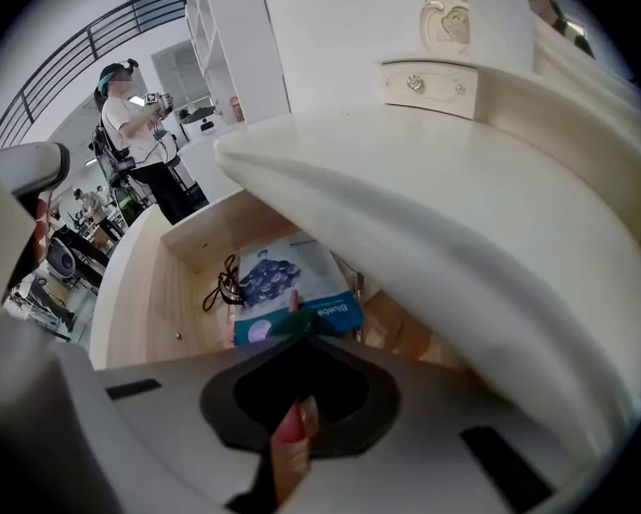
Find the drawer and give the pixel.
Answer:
[149, 306]

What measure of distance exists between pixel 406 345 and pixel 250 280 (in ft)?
0.56

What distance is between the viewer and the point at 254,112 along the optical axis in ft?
1.99

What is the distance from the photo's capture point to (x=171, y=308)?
0.12 m

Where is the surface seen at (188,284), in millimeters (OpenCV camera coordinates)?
(-170, 36, 174)

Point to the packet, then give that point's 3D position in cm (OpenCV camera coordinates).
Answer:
(286, 278), at (-3.7, 2.3, 17.2)

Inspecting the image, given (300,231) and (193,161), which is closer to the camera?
(300,231)

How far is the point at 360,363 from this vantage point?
0.07 m

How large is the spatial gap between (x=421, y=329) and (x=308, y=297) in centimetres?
11.0

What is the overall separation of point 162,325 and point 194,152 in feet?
2.81

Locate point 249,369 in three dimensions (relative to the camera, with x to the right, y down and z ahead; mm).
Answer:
(-30, 49, 59)

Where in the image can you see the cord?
(225, 284)

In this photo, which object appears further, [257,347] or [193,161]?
[193,161]

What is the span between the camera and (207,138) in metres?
0.56

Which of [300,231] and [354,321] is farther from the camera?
[300,231]

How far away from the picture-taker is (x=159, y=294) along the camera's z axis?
109 mm

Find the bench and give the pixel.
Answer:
[426, 219]

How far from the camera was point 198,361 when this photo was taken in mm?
55

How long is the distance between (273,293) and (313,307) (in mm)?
45

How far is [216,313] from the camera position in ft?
0.53

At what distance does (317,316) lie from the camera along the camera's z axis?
0.12 m
